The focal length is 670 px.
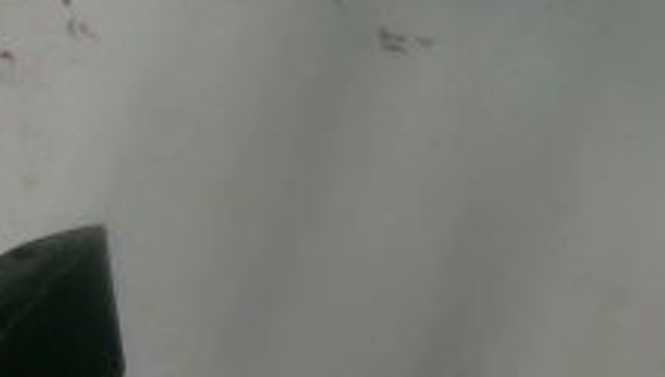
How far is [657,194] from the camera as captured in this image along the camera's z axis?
19.2 cm

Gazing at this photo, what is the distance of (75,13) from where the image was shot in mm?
215

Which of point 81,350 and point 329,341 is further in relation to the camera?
point 329,341

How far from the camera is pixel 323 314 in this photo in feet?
0.648

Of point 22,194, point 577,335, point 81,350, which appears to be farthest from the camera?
point 22,194

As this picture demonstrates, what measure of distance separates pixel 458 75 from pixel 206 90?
77 mm

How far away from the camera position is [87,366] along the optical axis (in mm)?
85

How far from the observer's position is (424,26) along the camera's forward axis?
0.204 metres

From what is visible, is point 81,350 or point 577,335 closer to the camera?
point 81,350

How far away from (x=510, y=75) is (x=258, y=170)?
8.1 centimetres

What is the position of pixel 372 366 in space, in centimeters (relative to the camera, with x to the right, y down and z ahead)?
(1.2, 5.3, 19.5)

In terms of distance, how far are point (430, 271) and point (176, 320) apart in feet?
0.256

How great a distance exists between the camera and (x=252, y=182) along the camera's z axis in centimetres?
20.4

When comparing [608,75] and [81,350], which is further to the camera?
[608,75]

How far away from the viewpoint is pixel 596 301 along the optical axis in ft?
0.626

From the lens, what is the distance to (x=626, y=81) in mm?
197

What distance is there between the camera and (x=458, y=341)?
7.60 inches

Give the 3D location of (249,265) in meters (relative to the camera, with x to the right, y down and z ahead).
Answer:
(-0.025, 0.023, 0.201)

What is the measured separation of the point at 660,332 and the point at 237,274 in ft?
0.414

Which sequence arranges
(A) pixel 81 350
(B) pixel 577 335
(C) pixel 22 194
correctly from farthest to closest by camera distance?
1. (C) pixel 22 194
2. (B) pixel 577 335
3. (A) pixel 81 350

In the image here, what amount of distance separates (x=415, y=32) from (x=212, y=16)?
0.205 feet

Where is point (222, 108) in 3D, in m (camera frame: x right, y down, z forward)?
(-0.034, -0.024, 0.207)

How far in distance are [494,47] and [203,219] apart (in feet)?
0.335
